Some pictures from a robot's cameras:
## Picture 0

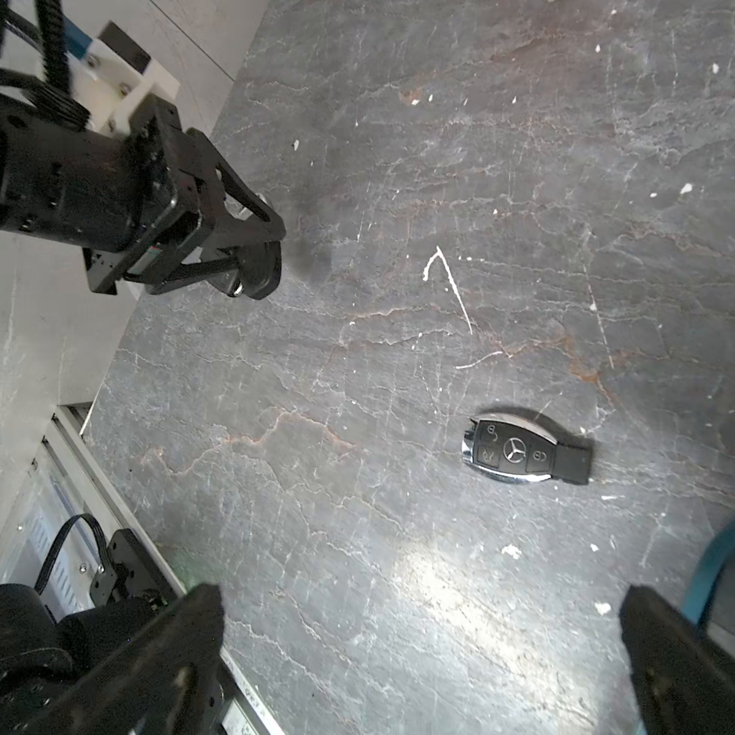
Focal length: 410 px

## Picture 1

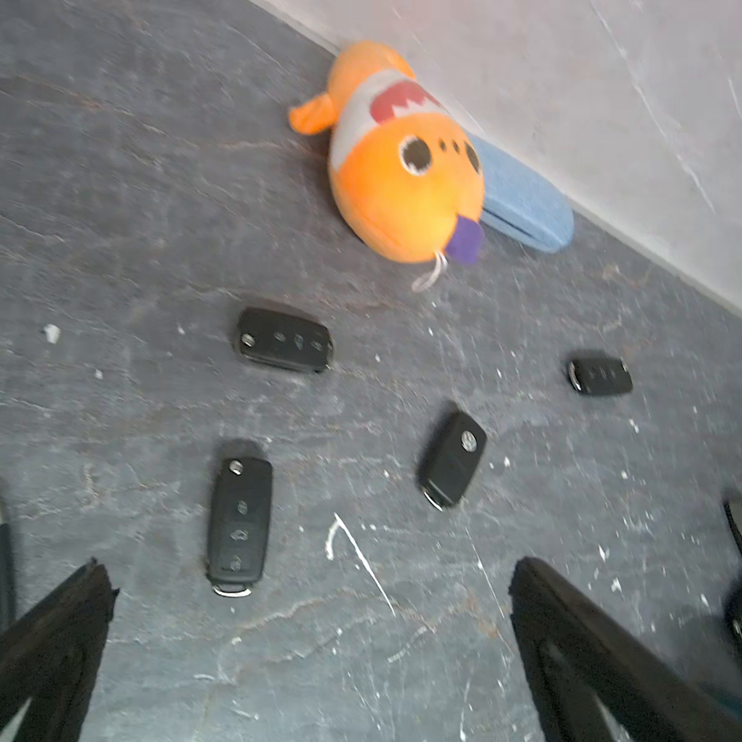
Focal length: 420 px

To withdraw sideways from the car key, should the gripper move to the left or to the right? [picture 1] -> right
